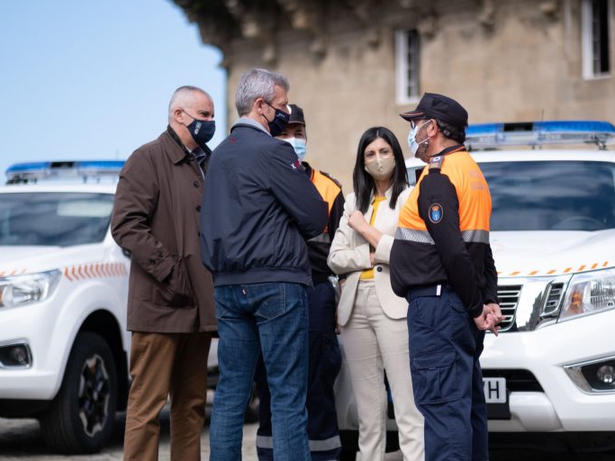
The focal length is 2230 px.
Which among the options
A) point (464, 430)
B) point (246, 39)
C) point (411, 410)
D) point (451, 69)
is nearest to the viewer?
point (464, 430)

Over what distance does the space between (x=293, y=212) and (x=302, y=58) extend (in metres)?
37.9

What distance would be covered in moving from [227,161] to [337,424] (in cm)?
254

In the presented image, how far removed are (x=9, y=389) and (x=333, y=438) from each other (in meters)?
2.81

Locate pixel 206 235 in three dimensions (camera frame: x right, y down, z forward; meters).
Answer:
(-0.45, 0.02, 9.95)

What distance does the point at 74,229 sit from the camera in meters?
16.2

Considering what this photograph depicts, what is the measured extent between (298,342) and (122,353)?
620cm

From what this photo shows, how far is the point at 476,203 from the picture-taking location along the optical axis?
9.51m

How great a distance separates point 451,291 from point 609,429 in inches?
84.4

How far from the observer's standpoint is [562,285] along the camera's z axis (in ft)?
37.6

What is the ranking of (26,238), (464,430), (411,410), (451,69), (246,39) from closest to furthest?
(464,430)
(411,410)
(26,238)
(451,69)
(246,39)

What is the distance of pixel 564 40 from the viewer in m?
37.8

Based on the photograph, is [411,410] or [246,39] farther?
[246,39]

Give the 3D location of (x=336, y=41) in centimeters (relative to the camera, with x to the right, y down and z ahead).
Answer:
(60, -390, 4622)

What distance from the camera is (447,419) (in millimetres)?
9341

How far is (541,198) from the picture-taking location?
13.9m

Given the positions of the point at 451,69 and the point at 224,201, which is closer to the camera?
the point at 224,201

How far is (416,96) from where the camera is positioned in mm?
43490

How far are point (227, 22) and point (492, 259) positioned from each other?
40.7m

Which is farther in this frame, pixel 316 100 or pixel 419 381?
pixel 316 100

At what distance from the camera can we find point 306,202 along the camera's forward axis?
383 inches

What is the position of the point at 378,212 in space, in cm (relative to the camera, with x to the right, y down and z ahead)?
(37, -10, 1176)

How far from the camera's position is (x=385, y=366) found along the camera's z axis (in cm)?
1128
